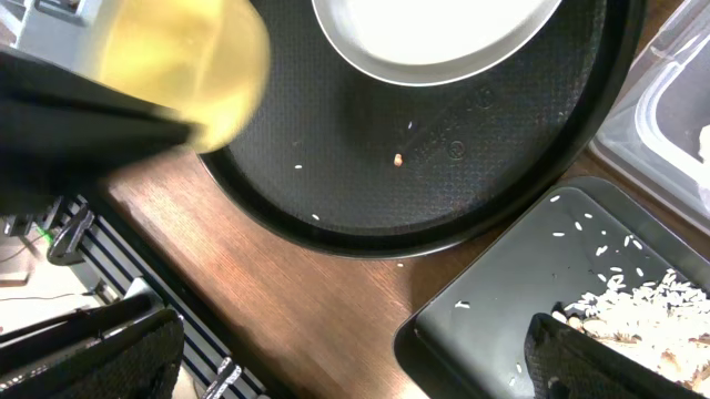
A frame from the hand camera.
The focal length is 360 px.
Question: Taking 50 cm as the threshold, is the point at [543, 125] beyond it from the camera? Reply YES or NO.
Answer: NO

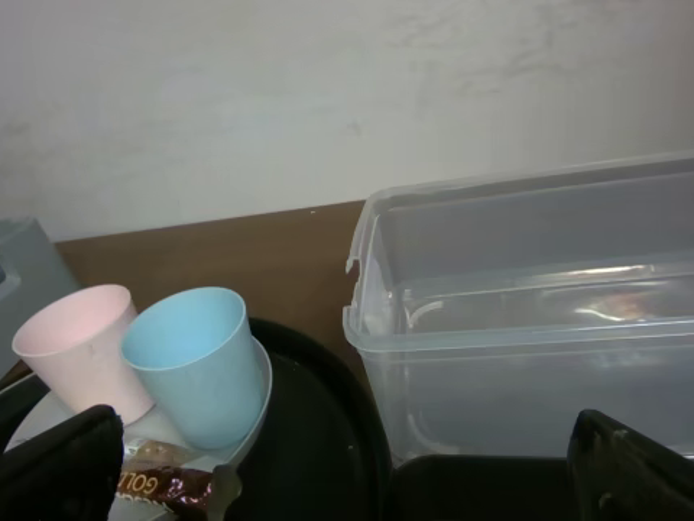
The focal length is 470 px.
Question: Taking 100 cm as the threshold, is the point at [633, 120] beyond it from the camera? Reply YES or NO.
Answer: NO

